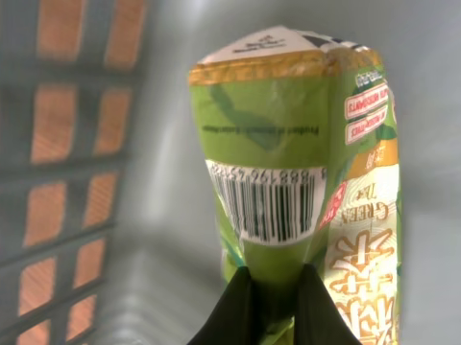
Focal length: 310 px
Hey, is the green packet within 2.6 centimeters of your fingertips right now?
No

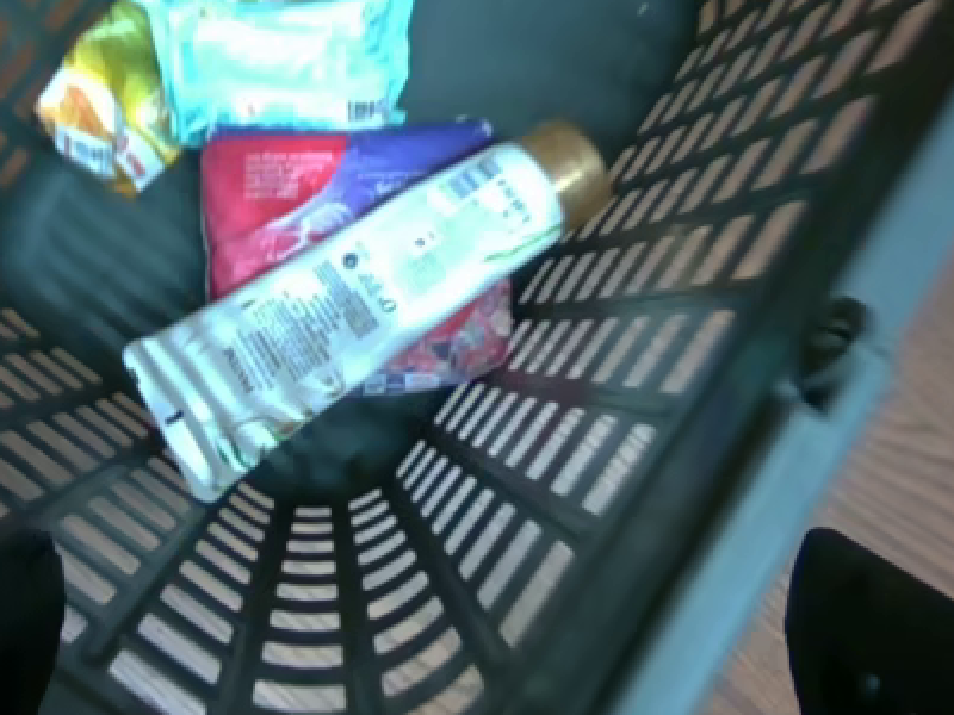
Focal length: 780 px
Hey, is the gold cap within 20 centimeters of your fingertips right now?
No

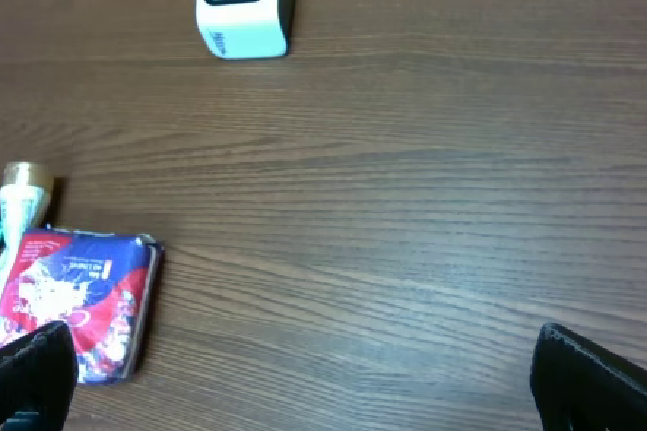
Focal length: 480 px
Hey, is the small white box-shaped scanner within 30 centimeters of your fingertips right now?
No

